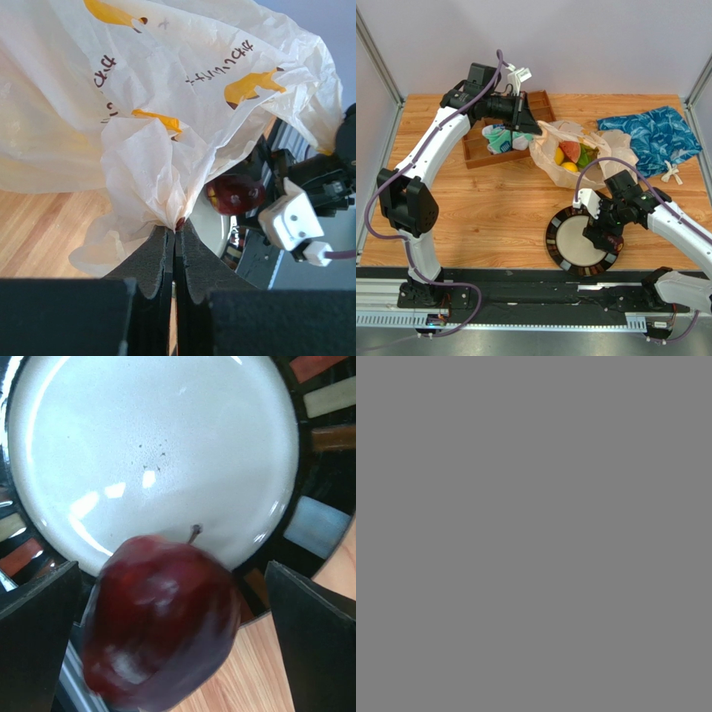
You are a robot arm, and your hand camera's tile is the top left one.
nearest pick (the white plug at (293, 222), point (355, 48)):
The white plug at (293, 222).
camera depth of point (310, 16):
64.8 cm.
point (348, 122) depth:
28.9 cm.
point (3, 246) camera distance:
33.5 cm.
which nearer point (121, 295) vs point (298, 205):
Point (121, 295).
